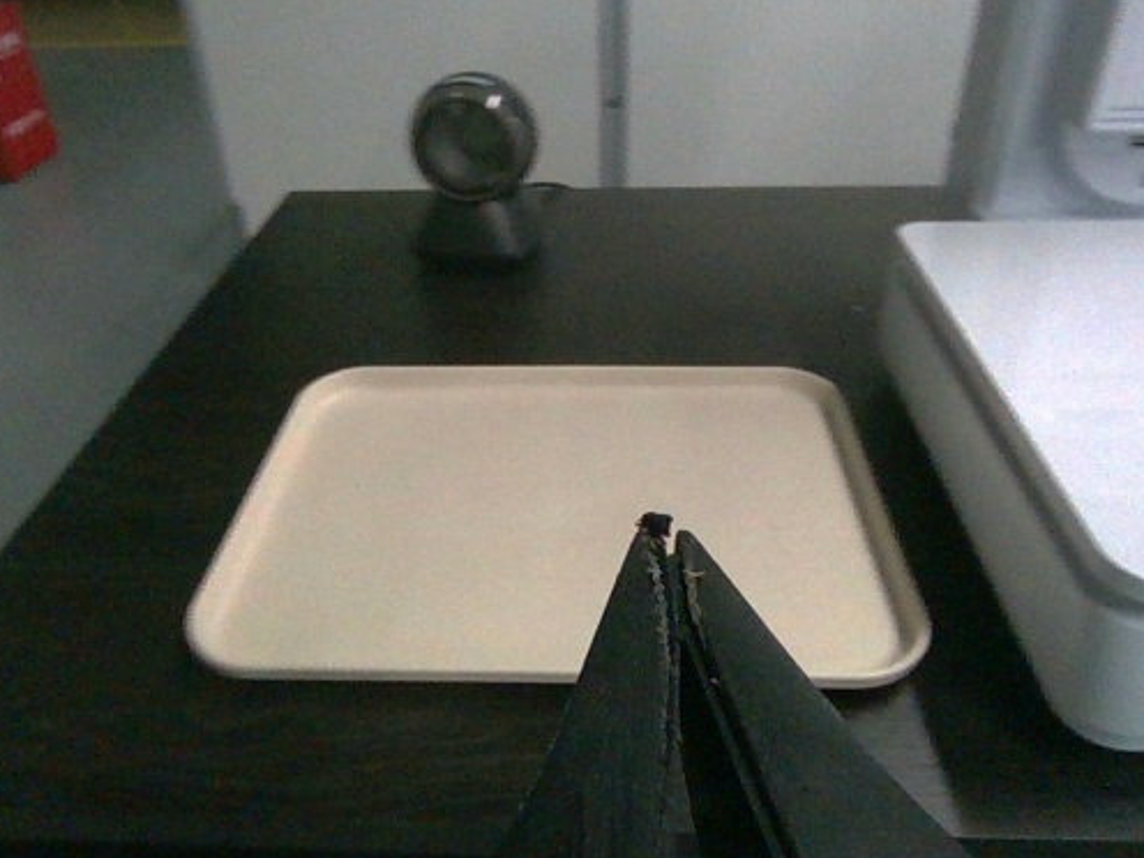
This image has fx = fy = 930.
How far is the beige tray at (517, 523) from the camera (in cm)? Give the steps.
True span ≈ 30.5 cm
Opposite edges: (235, 519), (888, 529)
Span in pixels = √((888 - 235)² + (529 - 519)²) = 653 px
Depth = focal length × true span / span in pixels = 930 × 30.5 / 653 = 43.4 cm
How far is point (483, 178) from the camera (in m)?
0.657
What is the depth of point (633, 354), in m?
0.575
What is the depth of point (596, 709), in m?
0.073
